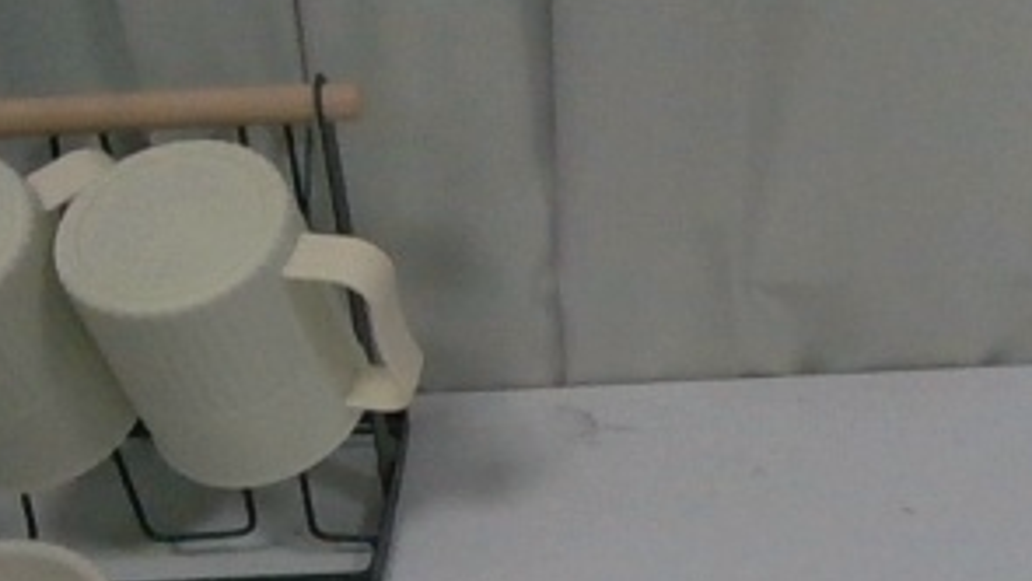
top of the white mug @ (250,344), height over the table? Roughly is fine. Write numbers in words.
seventeen centimetres
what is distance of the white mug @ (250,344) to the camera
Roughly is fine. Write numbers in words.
forty-four centimetres
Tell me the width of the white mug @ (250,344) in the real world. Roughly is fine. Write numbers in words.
nine centimetres
